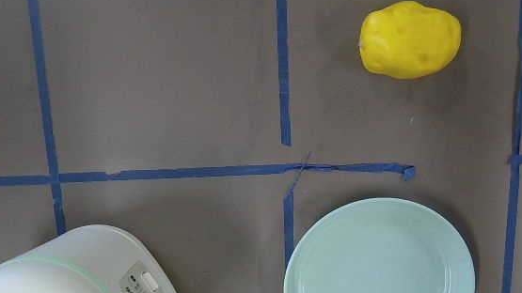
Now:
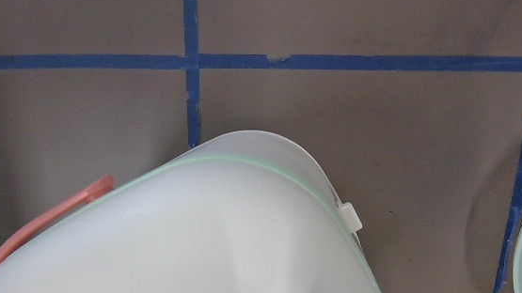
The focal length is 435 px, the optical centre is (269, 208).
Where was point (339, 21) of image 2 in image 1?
[150, 148]
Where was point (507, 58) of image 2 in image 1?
[263, 166]
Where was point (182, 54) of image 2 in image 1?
[47, 174]
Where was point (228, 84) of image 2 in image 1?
[81, 192]
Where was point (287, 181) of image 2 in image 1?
[64, 270]
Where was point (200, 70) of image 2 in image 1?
[61, 184]
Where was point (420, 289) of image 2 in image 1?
out of view
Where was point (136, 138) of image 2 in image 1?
[19, 232]
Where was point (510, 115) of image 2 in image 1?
[272, 201]
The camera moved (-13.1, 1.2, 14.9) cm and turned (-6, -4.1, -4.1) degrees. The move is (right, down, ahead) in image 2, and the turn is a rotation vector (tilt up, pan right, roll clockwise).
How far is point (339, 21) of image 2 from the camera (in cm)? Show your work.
Same point in image 1: (150, 148)
Lens distortion: small
Corrected for the turn = (150, 148) rotated by (6, 4.1, 4.1) degrees = (187, 95)
Parallax in x = 187 - 339 = -152 px
Pixels from centre = 187 - 269 = -82 px
Depth = (focal length * move right - pixels from centre * move ahead) / parallax = (435 * (-13.1) - (-82) * 14.9) / (-152) = (-5698.5 - (-1221.8)) / (-152) = -4476.7 / (-152) = 29.5 cm
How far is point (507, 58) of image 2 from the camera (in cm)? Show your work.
Same point in image 1: (263, 166)
Lens distortion: small
Corrected for the turn = (263, 166) rotated by (6, 4.1, 4.1) degrees = (299, 120)
Parallax in x = 299 - 507 = -208 px
Pixels from centre = 299 - 269 = 30 px
Depth = (focal length * move right - pixels from centre * move ahead) / parallax = (435 * (-13.1) - 30 * 14.9) / (-208) = (-5698.5 - 447) / (-208) = -6145.5 / (-208) = 29.5 cm
